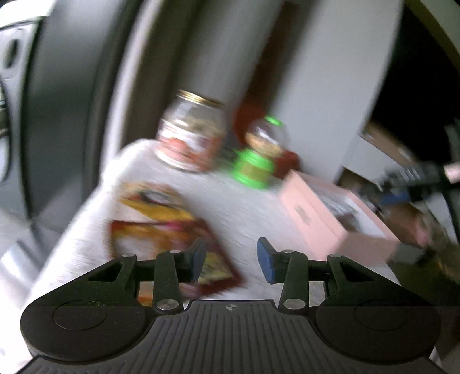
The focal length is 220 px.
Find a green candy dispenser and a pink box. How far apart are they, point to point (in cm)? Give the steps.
Green candy dispenser: pixel (266, 137), depth ~ 41.8 cm
Pink box: pixel (369, 247), depth ~ 29.7 cm
Gap in the image plane ~ 25.9 cm
Depth gap = 41.8 - 29.7 = 12.1 cm
Distance = sqrt(gap in the image plane**2 + depth gap**2) = sqrt(25.9**2 + 12.1**2) = 28.6 cm
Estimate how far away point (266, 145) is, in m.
0.419
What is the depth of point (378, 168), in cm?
109.7
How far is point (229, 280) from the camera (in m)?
0.207
